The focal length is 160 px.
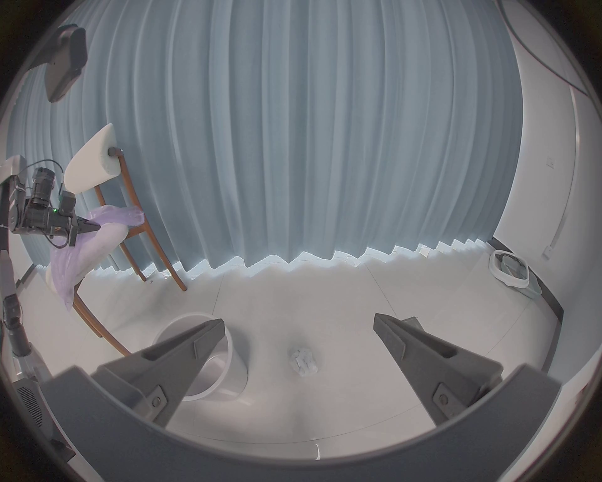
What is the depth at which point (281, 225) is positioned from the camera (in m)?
0.762

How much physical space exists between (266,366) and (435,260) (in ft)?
3.628

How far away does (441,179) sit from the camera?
652mm

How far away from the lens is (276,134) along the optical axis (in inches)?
21.67

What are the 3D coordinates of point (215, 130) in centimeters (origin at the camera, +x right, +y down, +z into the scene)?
(-34.5, -44.9, 53.1)

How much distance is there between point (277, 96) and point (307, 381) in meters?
0.971

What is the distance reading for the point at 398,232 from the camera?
82.7 cm

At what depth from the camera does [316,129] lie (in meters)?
0.570

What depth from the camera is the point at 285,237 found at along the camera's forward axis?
77.3cm

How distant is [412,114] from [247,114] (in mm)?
687

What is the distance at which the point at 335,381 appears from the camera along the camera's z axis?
41.1cm

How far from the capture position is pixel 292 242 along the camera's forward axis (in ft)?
2.606

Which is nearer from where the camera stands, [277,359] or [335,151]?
[277,359]

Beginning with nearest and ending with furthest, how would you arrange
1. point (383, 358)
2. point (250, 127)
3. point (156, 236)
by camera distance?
1. point (383, 358)
2. point (250, 127)
3. point (156, 236)

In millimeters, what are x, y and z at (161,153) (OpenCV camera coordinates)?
(-591, -372, 499)

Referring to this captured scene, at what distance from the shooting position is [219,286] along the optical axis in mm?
753

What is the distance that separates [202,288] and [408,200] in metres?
1.134

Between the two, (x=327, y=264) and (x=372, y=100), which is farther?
(x=327, y=264)

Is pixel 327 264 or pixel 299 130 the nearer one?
pixel 299 130

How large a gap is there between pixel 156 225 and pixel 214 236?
33.4 cm

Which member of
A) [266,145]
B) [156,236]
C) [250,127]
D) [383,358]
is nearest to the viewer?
[383,358]

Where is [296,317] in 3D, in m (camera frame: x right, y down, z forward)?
(-0.019, 0.302, 0.623)

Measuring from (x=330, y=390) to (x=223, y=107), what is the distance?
3.227 ft
